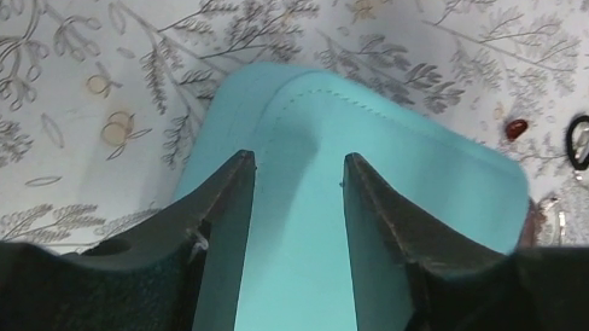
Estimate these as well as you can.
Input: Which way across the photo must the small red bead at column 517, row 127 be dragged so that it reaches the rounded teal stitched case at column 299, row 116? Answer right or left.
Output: left
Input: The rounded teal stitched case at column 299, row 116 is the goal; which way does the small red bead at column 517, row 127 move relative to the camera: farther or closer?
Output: closer
